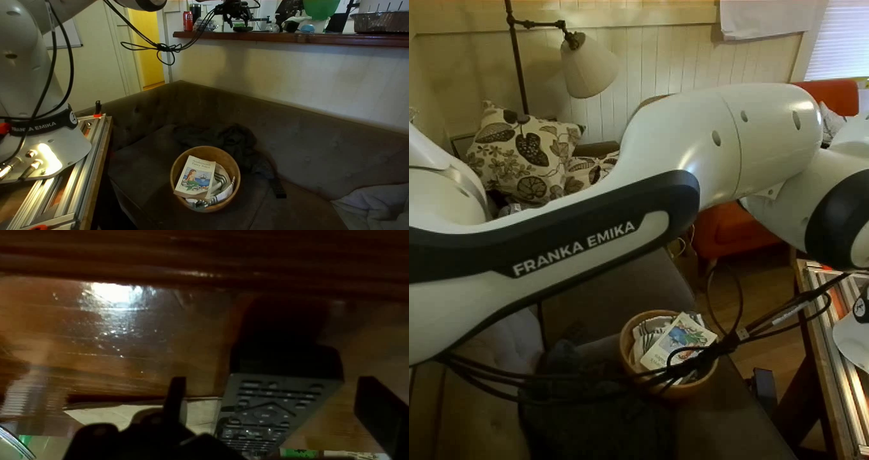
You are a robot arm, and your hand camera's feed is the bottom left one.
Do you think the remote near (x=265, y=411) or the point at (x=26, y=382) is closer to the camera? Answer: The closer one is the remote near (x=265, y=411).
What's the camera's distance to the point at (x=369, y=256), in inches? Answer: Approximately 5.3 inches.
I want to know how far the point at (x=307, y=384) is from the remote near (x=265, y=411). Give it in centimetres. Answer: Approximately 4.0 centimetres.
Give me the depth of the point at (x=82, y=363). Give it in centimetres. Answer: About 20.0 centimetres from the camera.
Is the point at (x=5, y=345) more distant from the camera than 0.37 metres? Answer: No.
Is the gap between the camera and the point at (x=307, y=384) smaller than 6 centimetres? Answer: No.
